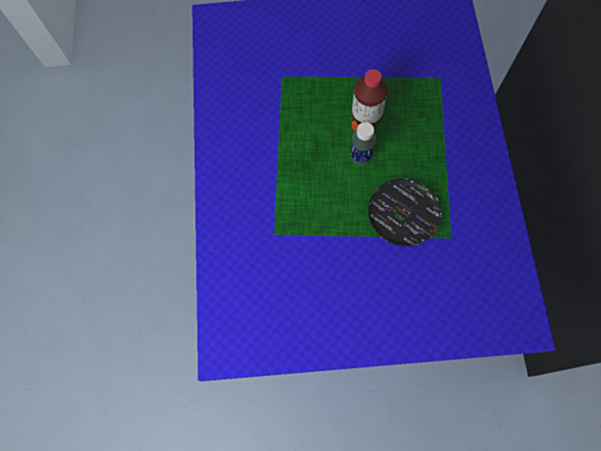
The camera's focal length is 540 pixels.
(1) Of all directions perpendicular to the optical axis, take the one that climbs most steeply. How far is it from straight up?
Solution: 70°
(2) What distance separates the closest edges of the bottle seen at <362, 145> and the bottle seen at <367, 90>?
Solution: 4 cm
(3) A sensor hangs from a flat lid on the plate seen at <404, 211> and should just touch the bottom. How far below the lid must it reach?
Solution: 1 cm
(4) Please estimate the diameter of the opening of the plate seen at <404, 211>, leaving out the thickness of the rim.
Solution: 14 cm
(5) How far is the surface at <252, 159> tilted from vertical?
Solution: 90°
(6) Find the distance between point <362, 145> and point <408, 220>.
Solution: 17 cm
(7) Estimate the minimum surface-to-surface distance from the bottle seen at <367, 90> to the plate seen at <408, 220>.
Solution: 13 cm
